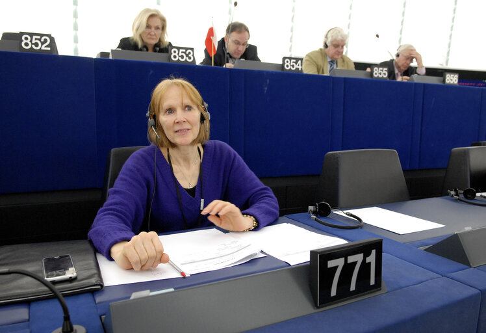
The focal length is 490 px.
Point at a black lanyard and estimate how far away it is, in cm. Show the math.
Pixel: (196, 185)
Endpoints: (167, 147), (198, 226)
Span in the image = sqrt((198 - 167)**2 + (226 - 147)**2) = 85 px
Real span ~ 27.5 cm
Distance = focal length * real span / span in the image = 490 * 27.5 / 85 = 158.5 cm
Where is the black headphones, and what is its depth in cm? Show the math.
Pixel: (154, 117)
Endpoints: (147, 121), (209, 113)
Span in the image = sqrt((209 - 147)**2 + (121 - 113)**2) = 63 px
Real span ~ 21.0 cm
Distance = focal length * real span / span in the image = 490 * 21.0 / 63 = 163.3 cm
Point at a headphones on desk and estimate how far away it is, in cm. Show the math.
Pixel: (326, 211)
Endpoints: (307, 208), (362, 226)
Span in the image = sqrt((362 - 307)**2 + (226 - 208)**2) = 58 px
Real span ~ 18.3 cm
Distance = focal length * real span / span in the image = 490 * 18.3 / 58 = 154.6 cm
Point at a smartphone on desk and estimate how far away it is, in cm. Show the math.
Pixel: (58, 268)
Endpoints: (42, 266), (75, 270)
Span in the image = sqrt((75 - 42)**2 + (270 - 266)**2) = 33 px
Real span ~ 7.5 cm
Distance = focal length * real span / span in the image = 490 * 7.5 / 33 = 111.4 cm
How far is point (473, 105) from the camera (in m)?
3.48
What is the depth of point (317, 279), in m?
1.00
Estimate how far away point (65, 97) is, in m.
2.21
